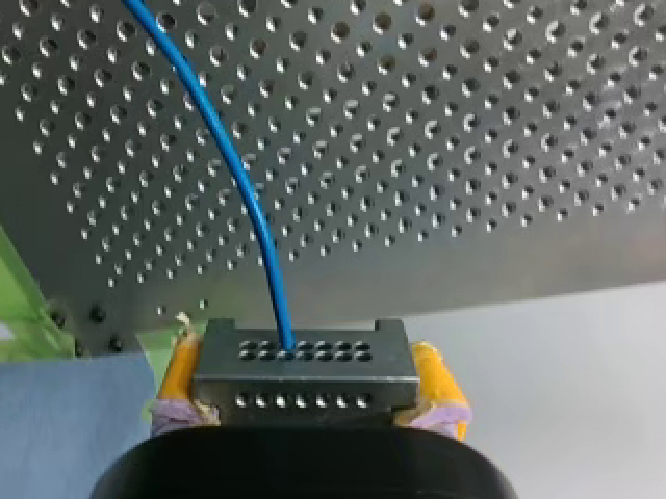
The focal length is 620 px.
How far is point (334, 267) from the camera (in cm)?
39.7
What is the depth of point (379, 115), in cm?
32.7
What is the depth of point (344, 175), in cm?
35.1
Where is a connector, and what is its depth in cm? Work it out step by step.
Pixel: (304, 366)
Opposite edges: (194, 371), (417, 374)
Span in pixels = √((417 - 194)² + (374 - 371)²) = 223 px
True span ≈ 4.4 cm
Distance = focal length · true span / span in pixels = 620 · 4.4 / 223 = 12.2 cm
